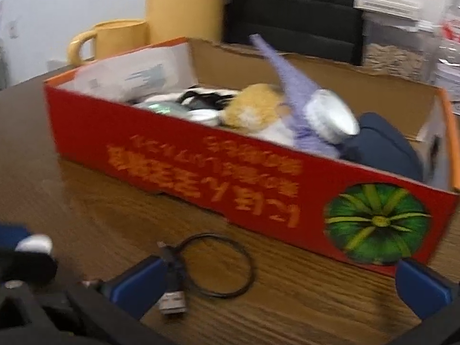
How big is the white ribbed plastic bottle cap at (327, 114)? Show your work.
Actual span ≈ 4.0 cm
Endpoints: (311, 97), (348, 137)
Span in pixels = √((348 − 311)² + (137 − 97)²) = 54 px
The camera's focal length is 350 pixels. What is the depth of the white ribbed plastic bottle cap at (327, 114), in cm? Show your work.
Distance from the camera = focal length × actual span / span in pixels = 350 × 4.0 / 54 = 25.9 cm
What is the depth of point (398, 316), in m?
0.18
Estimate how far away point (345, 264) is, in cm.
21.3
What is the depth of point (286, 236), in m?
0.22
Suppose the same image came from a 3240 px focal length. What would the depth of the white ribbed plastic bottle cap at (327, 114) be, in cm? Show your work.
Distance from the camera = focal length × actual span / span in pixels = 3240 × 4.0 / 54 = 240.0 cm
